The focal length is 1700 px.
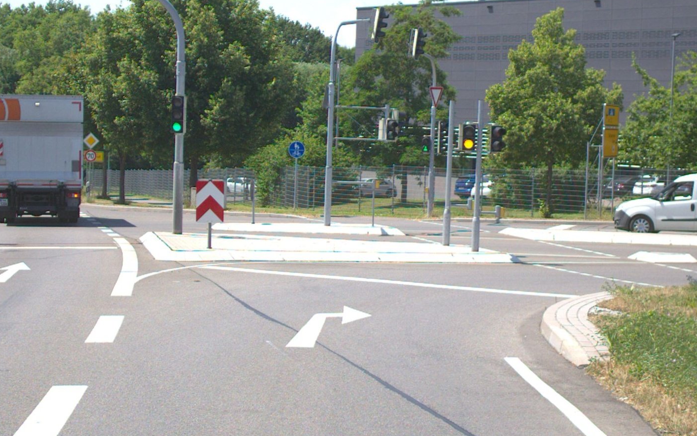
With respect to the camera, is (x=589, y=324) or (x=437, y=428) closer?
(x=437, y=428)

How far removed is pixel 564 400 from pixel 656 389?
721 millimetres

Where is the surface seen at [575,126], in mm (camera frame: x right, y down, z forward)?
(8038, -3200, 60396)

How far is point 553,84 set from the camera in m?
61.4

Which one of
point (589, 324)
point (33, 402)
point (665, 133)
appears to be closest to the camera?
point (33, 402)

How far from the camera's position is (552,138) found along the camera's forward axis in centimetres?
6101

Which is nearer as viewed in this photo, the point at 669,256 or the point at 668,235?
the point at 669,256

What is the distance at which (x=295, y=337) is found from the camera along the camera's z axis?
52.1 ft

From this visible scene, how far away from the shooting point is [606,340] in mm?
14556

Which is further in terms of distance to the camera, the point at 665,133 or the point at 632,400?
the point at 665,133

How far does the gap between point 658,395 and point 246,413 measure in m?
2.81

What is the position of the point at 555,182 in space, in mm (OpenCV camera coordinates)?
(8918, -1518, 73380)

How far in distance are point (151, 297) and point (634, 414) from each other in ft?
34.3

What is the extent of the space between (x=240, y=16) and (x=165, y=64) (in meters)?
3.71

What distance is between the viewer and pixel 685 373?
1144 centimetres

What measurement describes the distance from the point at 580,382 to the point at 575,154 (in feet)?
161

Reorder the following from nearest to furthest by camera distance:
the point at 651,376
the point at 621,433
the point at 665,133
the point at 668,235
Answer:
the point at 621,433
the point at 651,376
the point at 668,235
the point at 665,133

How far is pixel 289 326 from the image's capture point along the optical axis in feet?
55.8

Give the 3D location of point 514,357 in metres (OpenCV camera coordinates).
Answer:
(1.39, 1.16, 14.28)

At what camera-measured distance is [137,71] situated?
68.6 m

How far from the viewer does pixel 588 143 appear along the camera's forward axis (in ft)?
198

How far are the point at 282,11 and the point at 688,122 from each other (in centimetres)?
1749

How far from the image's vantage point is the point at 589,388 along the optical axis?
12.3 metres
